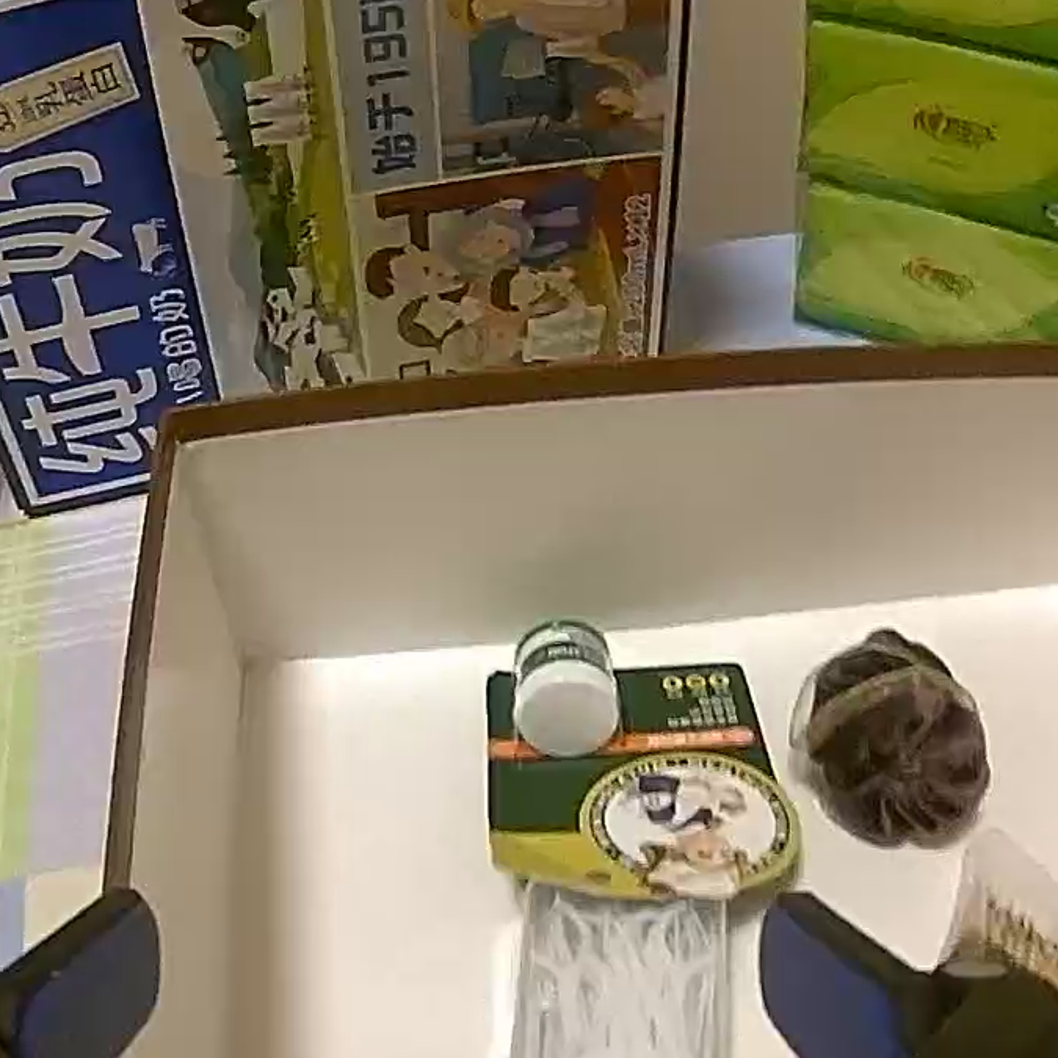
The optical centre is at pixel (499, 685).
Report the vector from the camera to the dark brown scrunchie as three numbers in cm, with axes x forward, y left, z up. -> 32.6, -12.7, -3.3
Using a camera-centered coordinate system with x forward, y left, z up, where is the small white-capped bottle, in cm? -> 35.1, -3.1, -1.8
